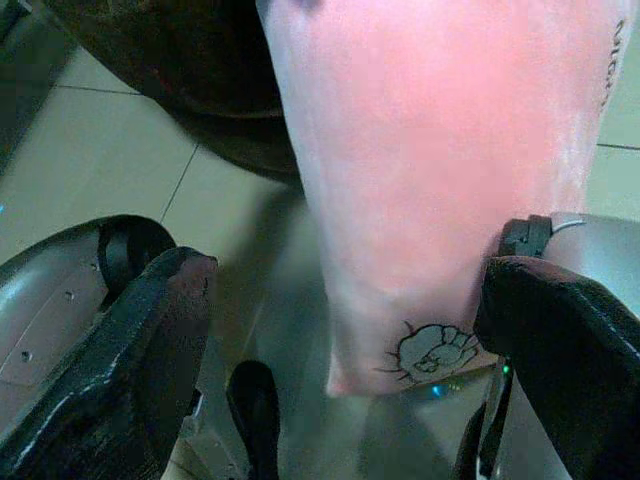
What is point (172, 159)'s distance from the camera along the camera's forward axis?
71.7cm

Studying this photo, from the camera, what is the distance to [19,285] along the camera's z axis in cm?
24.7

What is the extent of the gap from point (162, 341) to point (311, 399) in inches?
19.14

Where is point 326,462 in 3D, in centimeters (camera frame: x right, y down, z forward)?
(0.8, 27.2, 48.2)

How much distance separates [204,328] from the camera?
9.4 cm

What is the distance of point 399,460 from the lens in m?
0.46

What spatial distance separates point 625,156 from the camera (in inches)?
17.61

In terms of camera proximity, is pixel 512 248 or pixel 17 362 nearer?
pixel 512 248

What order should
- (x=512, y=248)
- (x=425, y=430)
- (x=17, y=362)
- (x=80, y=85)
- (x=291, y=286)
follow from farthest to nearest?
1. (x=80, y=85)
2. (x=291, y=286)
3. (x=425, y=430)
4. (x=17, y=362)
5. (x=512, y=248)

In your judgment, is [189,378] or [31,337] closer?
[189,378]

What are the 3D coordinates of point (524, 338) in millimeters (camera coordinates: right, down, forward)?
(44, 22, 87)

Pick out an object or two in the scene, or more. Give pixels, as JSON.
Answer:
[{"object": "pillow", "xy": [441, 180]}]

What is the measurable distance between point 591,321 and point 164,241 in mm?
343

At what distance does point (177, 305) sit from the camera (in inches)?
2.96

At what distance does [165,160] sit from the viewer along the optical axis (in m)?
0.72

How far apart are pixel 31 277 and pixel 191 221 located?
0.40 m

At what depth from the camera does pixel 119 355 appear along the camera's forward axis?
0.197ft
